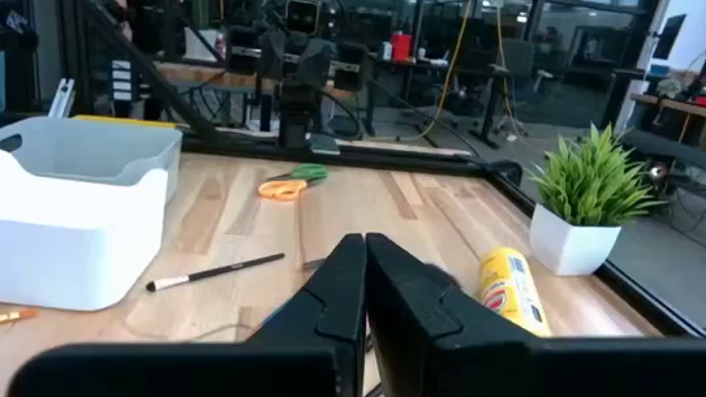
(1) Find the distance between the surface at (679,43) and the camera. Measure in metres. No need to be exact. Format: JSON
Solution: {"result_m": 3.66}
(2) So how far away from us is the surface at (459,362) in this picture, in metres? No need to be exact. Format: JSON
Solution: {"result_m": 0.05}
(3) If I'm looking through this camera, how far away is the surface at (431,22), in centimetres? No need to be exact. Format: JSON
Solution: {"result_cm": 403}
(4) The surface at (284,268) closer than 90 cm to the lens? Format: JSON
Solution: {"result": true}
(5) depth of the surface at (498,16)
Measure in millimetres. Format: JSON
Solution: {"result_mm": 3975}
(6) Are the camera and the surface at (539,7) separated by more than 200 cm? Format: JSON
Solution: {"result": true}
